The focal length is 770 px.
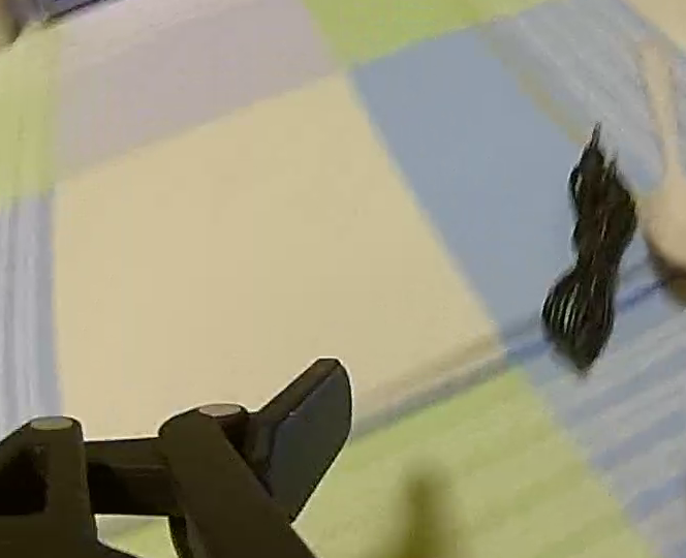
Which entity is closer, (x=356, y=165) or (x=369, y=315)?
(x=369, y=315)

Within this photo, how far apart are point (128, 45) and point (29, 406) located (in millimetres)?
224

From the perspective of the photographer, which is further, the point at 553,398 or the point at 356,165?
the point at 356,165

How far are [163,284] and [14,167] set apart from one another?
127mm

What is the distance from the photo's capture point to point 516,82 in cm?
31.6

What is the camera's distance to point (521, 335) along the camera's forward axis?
0.768 feet

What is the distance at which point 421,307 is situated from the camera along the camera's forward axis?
250 mm

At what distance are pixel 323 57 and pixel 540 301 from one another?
0.18 meters

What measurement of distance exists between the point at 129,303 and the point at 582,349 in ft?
0.52

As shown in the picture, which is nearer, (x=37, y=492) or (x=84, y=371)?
(x=37, y=492)

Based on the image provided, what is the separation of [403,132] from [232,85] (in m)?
0.10

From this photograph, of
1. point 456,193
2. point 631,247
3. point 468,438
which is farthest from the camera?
point 456,193

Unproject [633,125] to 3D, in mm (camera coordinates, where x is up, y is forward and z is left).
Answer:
(60, 285, -114)

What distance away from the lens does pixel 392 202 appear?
0.28 metres

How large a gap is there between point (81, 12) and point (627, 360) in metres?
0.38

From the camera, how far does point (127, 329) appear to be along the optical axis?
0.883ft

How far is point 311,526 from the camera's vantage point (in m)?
0.21

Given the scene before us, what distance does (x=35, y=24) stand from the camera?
1.450ft

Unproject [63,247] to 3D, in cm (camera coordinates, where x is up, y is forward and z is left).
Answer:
(1.0, 30.4, 11.6)

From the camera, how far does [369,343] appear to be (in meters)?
0.24

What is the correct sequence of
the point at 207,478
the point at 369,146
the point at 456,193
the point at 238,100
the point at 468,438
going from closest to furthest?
the point at 207,478 < the point at 468,438 < the point at 456,193 < the point at 369,146 < the point at 238,100

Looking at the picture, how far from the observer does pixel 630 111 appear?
0.29 m

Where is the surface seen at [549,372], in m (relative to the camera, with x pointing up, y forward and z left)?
(-0.029, 0.223, -0.060)
